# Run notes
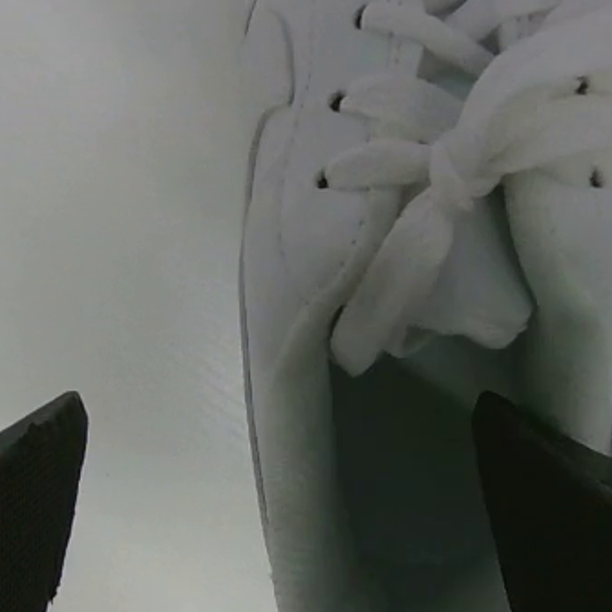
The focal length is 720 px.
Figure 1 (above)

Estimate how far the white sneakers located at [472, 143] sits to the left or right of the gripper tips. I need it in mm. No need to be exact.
26 to the right
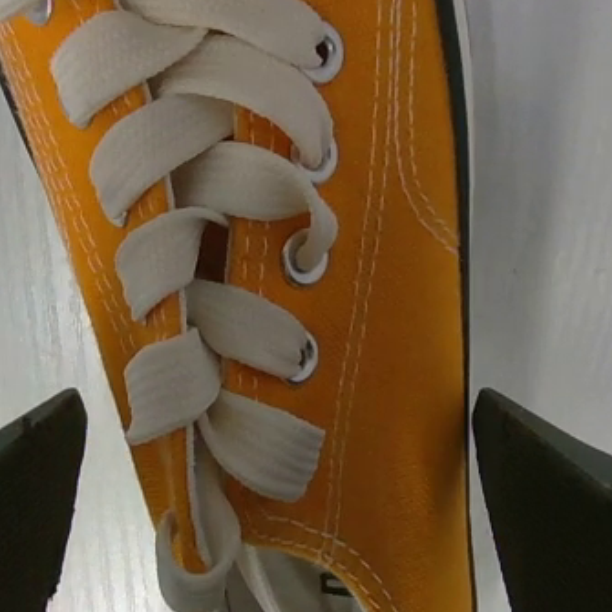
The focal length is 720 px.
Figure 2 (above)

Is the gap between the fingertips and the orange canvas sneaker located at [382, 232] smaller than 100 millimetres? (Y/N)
Y
